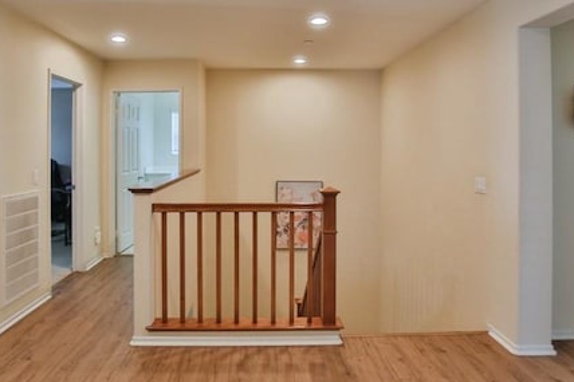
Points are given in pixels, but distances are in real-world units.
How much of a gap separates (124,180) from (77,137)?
108 cm

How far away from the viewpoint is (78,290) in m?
3.97

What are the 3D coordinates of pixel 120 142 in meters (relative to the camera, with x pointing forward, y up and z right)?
(5.20, 0.62, -2.15)

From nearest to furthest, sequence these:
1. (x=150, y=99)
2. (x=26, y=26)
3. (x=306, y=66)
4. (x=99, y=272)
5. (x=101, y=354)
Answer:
(x=101, y=354), (x=26, y=26), (x=99, y=272), (x=306, y=66), (x=150, y=99)

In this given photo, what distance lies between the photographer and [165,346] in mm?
2823

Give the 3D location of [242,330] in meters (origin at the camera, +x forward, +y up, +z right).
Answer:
(2.89, -0.95, -0.32)

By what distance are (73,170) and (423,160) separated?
3.75m

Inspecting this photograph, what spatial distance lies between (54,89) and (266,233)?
4.17 meters

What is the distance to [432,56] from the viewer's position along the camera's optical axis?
4.20 meters

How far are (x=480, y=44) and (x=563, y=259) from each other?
1.66 meters

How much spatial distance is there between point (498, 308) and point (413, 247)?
1.70 m

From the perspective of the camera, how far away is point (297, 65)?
17.7 feet

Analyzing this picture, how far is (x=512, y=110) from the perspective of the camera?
293 centimetres

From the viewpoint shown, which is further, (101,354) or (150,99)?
(150,99)

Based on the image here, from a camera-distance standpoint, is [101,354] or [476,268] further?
[476,268]

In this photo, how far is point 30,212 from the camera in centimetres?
334

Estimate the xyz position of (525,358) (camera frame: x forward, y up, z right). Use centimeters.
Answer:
(289, -107, 151)

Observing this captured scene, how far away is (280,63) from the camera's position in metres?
5.25

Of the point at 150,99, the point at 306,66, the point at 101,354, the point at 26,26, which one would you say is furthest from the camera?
the point at 150,99

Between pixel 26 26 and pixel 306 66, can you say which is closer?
pixel 26 26

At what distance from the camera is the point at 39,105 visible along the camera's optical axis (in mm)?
3490

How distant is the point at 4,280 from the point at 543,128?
12.9 ft

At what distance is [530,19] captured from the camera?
2756 mm
